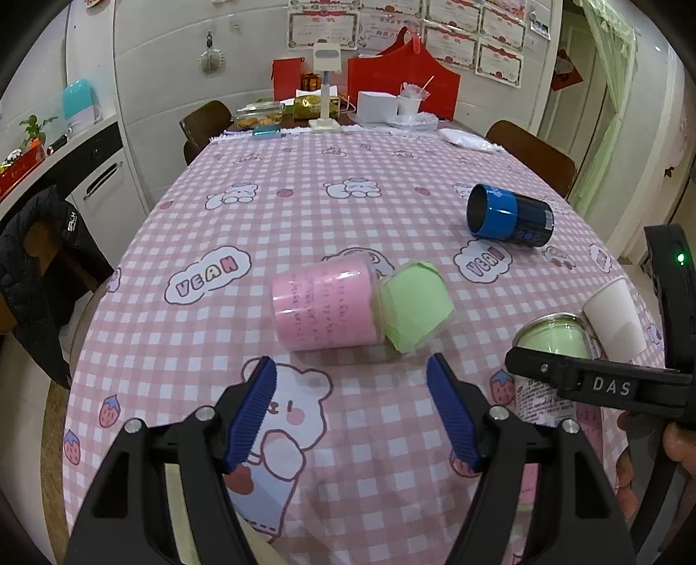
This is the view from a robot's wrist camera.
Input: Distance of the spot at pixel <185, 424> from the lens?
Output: Approx. 61 millimeters
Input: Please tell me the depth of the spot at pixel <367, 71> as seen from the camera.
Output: Approx. 699 millimeters
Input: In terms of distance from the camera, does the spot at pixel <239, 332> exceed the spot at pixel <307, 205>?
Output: No
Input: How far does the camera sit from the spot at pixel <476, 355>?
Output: Approx. 201 millimeters
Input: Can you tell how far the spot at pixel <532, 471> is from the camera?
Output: Approx. 130 millimeters
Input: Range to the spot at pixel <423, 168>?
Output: Approx. 439 millimeters
